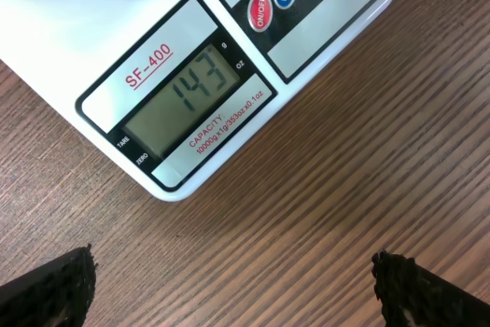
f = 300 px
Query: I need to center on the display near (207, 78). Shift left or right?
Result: Going by the photo, left.
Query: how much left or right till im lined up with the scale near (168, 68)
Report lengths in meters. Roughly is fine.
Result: About 0.03 m left, I think.
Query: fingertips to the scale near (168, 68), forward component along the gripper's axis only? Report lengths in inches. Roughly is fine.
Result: I'd say 2 in.
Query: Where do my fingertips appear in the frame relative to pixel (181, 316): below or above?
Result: The fingertips appear above pixel (181, 316) in the frame.
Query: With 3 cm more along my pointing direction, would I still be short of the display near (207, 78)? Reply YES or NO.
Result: YES.
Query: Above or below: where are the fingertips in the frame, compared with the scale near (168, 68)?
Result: The fingertips appear below the scale near (168, 68) in the frame.
